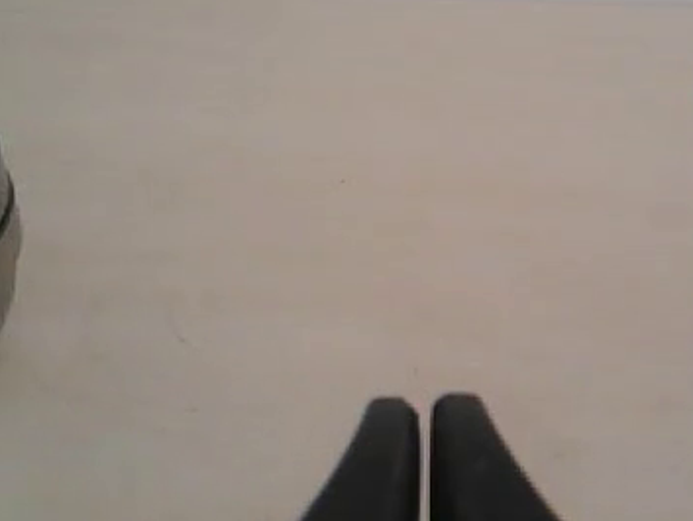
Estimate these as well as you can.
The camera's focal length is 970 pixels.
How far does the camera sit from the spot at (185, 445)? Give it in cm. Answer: 35.0cm
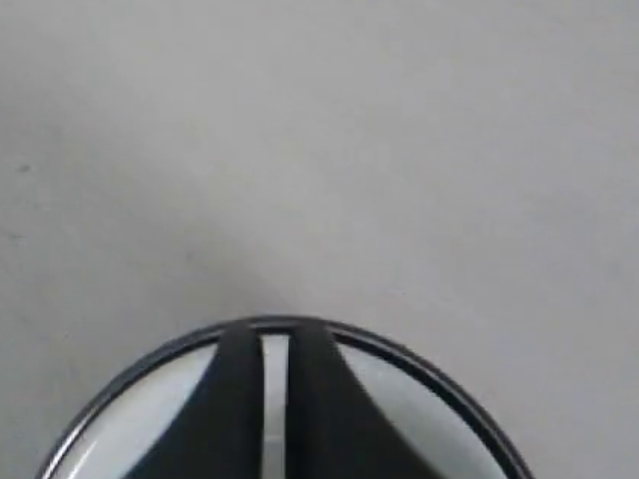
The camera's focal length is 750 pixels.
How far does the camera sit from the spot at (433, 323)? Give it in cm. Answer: 27.9cm
